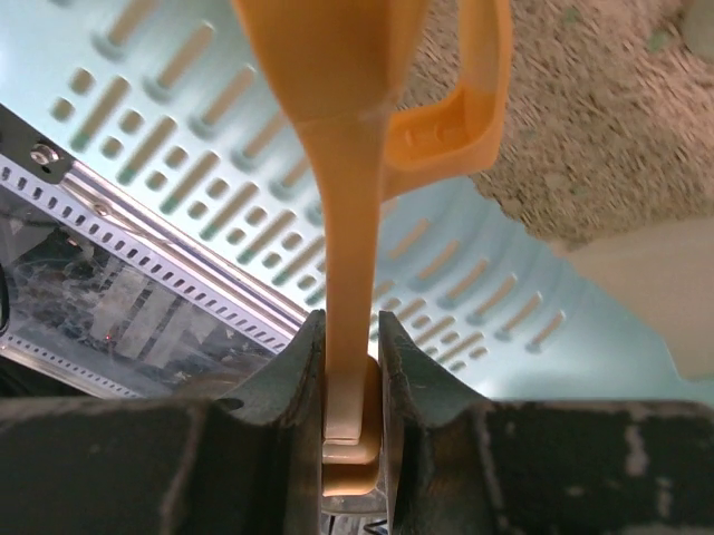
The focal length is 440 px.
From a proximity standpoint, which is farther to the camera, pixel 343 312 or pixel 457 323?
pixel 457 323

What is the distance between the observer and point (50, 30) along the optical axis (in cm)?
9.9

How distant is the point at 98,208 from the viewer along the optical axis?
0.316 meters

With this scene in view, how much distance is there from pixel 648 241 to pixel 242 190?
19.5cm

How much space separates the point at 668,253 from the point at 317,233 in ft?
0.564

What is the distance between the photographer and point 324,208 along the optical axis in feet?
0.280

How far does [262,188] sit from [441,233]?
56 millimetres

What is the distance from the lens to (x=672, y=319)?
0.179 meters

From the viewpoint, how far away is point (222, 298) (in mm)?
377

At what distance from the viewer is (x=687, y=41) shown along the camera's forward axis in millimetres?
148

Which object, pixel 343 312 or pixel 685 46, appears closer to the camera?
pixel 343 312

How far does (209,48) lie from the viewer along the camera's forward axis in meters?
0.103

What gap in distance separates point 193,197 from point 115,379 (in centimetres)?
56.7

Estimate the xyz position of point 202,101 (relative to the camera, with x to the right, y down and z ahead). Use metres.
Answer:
(-0.040, -0.042, 0.110)

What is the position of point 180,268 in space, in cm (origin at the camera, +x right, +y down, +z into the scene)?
(-14.7, 0.0, 35.4)

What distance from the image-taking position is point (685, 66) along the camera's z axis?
6.02 inches

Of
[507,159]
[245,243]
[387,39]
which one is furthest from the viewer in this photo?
[507,159]

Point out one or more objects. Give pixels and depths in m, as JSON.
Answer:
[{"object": "orange scoop", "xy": [340, 167], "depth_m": 0.080}, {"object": "slotted grate", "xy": [224, 190], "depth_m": 0.128}]
